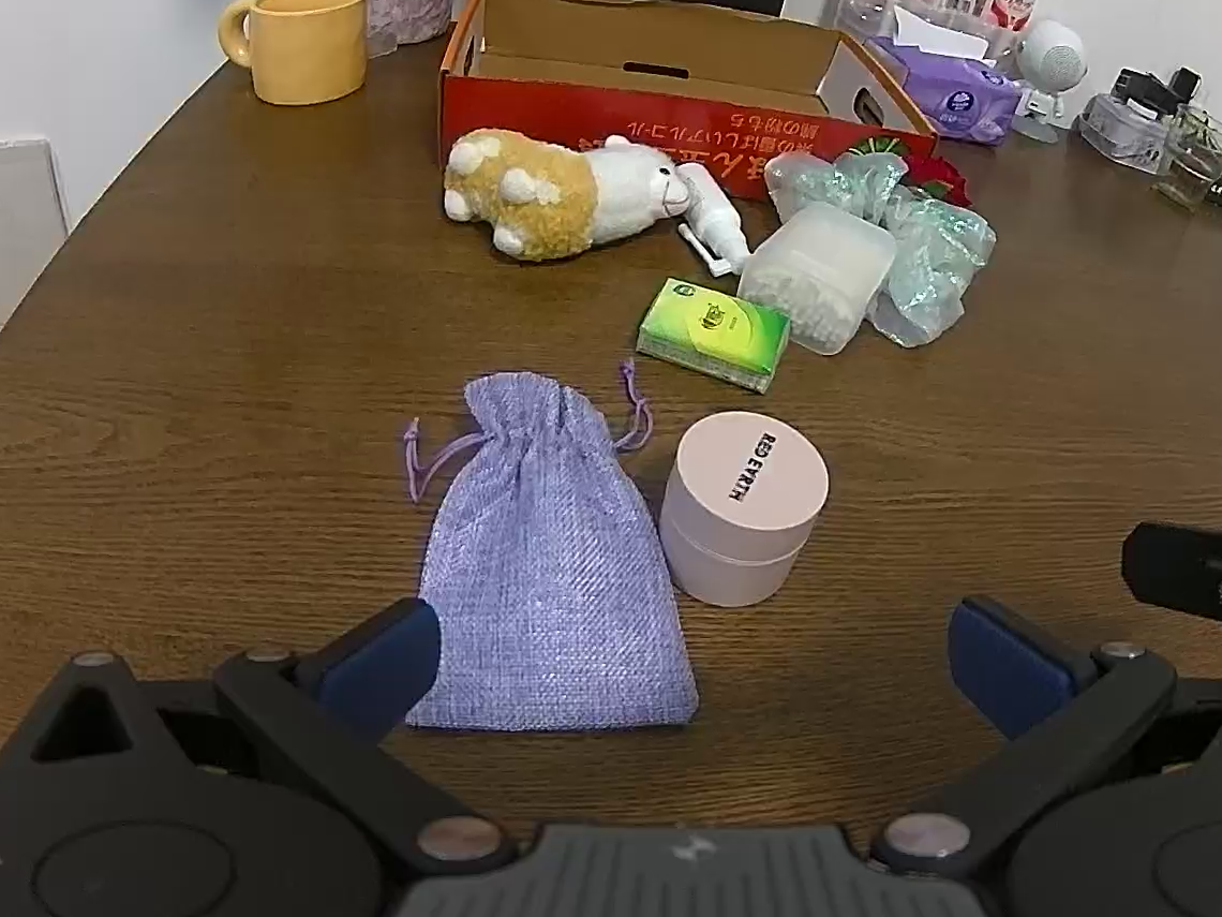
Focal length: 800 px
For the red cardboard box near 597,121 versus the pink round jar in the camera frame, the vertical direction is up.
compared to the purple tissue pack near 956,89, the pink round jar is more to the left in this shot.
toward the purple tissue pack near 956,89, the camera-relative depth direction for the purple drawstring pouch: farther
The plush sheep is placed, relative to the pink round jar, to the left in this shot.
Carrying the small white bottle to the yellow mug means a horizontal move to the left in the frame.
